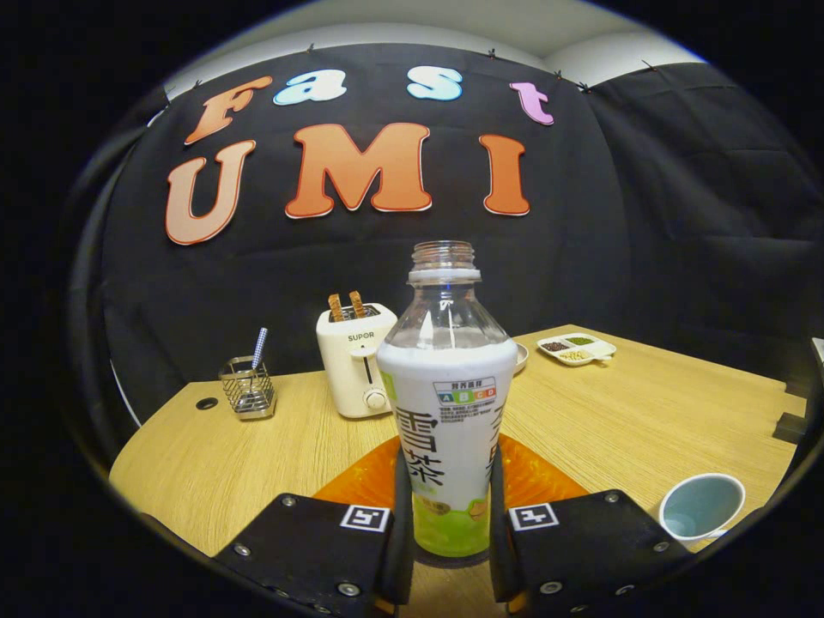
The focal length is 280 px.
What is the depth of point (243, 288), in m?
0.490
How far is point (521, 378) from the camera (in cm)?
47.0
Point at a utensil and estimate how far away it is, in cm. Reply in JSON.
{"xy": [259, 348], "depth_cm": 38.8}
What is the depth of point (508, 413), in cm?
36.7
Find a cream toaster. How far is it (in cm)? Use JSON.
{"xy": [354, 365], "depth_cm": 34.0}
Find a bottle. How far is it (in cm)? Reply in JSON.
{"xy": [448, 403], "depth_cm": 8.7}
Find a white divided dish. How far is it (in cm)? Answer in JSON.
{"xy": [578, 348], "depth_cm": 56.4}
